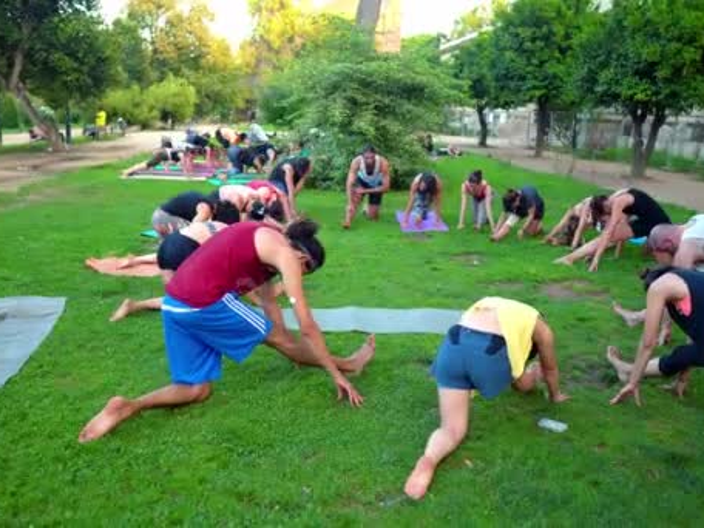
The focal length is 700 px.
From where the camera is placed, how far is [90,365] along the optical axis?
4.96 meters

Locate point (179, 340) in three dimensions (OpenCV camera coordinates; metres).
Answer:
(-0.99, 0.44, 4.03)

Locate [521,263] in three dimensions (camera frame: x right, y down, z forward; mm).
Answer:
(2024, -9, 8387)

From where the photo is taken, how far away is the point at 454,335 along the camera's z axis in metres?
3.76

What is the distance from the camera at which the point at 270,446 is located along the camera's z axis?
383 centimetres

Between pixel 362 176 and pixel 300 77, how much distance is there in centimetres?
582

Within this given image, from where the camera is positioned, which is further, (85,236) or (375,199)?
(375,199)

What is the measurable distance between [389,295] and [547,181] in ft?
38.2

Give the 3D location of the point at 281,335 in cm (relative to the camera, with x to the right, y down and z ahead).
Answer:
(-46, 47, 460)

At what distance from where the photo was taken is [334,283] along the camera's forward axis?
7320mm

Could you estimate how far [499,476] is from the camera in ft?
11.7

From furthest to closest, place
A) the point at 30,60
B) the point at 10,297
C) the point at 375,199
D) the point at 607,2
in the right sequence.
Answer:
the point at 607,2
the point at 30,60
the point at 375,199
the point at 10,297

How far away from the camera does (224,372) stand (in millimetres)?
4861

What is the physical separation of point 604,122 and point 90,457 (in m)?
30.1

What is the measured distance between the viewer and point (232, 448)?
149 inches

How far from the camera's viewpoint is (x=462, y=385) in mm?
3724

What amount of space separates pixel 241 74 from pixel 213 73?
4.05m

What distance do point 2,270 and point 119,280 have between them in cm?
134

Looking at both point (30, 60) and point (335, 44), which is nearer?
point (335, 44)

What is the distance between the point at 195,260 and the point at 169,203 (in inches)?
129

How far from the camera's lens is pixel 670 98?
16.2 m

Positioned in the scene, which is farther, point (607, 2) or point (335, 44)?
point (607, 2)

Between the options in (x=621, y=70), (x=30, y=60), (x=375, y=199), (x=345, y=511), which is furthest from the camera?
(x=30, y=60)
